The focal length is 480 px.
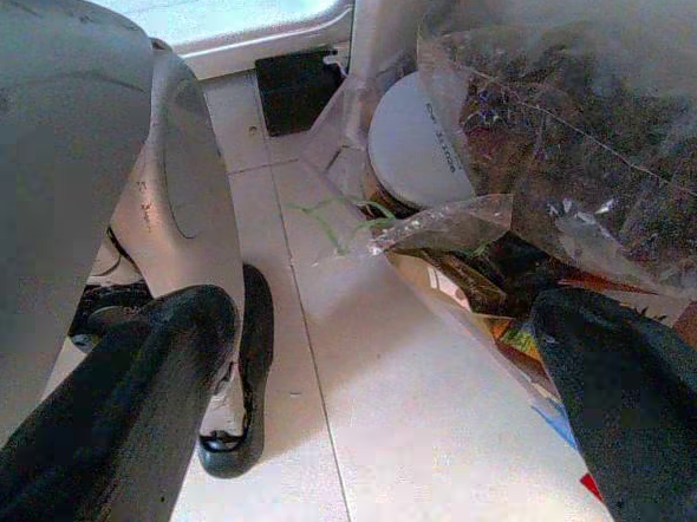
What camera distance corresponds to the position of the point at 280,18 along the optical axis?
427 mm

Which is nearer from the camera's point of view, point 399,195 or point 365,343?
point 399,195

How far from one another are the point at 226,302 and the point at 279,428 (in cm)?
45.8

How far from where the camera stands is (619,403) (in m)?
0.076

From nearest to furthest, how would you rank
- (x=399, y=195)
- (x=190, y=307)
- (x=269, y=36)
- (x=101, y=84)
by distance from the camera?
(x=190, y=307) → (x=101, y=84) → (x=399, y=195) → (x=269, y=36)

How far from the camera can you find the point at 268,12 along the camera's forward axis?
427mm

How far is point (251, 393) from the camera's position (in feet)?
1.544

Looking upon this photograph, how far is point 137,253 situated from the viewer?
196 mm

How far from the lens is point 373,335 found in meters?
0.537

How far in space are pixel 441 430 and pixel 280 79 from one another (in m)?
0.408

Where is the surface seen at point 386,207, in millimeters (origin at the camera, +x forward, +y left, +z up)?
(330, -27, 37)

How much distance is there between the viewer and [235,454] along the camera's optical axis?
464 mm

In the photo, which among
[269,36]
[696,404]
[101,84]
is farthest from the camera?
[269,36]

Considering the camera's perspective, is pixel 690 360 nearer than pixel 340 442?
Yes

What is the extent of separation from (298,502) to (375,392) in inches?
5.61

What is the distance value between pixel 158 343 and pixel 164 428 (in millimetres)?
13

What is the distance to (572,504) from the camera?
0.509 metres

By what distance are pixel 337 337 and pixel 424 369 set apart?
0.339 ft

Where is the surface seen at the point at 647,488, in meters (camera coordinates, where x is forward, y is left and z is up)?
(0.071, -0.045, -0.034)

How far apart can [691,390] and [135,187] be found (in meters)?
0.176

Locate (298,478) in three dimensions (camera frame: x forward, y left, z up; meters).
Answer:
(0.523, 0.054, -0.236)

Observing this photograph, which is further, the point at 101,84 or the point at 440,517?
the point at 440,517

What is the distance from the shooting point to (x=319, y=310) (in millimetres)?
541
